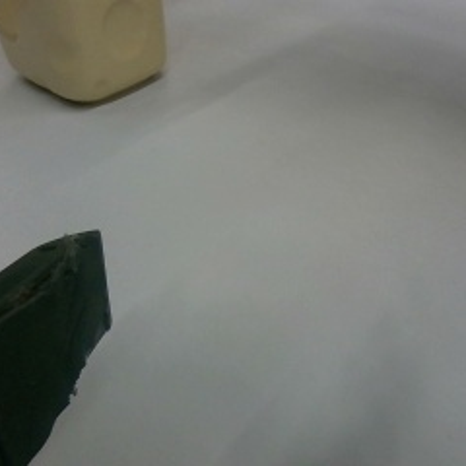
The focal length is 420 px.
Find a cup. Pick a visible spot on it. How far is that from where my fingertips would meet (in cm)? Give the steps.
Where the fingertips would meet: at (311, 261), depth ≈ 11.4 cm
Cup: at (82, 45), depth ≈ 23.4 cm
Ahead = object depth − fingertip depth = 23.4 − 11.4 = 12.0 cm
Right of the fingertips ≈ -11.8 cm
Down from the fingertips ≈ -11.2 cm
Distance = √(ahead² + right² + down²) = √(12.0² + (-11.8)² + (-11.2)²) = 20.2 cm
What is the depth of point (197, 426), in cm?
14.0
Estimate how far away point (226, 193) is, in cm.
22.0
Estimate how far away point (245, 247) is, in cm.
19.5
